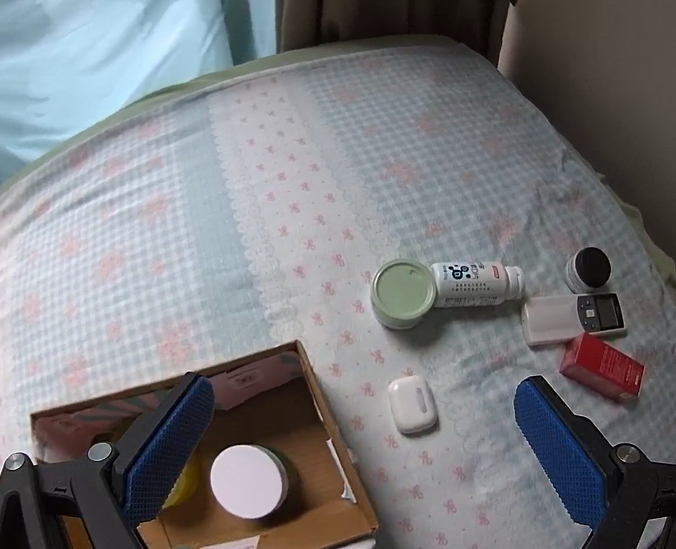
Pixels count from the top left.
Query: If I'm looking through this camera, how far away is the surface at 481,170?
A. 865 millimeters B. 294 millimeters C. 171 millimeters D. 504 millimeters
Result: D
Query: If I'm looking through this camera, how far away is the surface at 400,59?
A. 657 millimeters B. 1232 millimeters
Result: A
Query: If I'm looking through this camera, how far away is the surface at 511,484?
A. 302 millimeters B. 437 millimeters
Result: A
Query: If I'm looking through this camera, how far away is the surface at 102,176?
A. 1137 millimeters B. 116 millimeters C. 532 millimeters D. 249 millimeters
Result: C
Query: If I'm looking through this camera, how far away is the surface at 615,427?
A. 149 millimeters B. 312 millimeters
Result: B
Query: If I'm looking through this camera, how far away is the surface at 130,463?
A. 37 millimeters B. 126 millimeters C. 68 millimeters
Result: C
